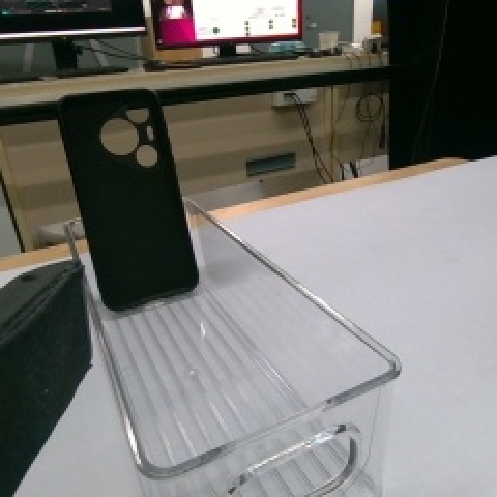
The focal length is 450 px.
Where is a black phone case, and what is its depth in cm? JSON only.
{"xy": [96, 129], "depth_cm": 34.2}
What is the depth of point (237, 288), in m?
0.311
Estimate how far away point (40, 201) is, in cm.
140.5
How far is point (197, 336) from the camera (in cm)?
31.6
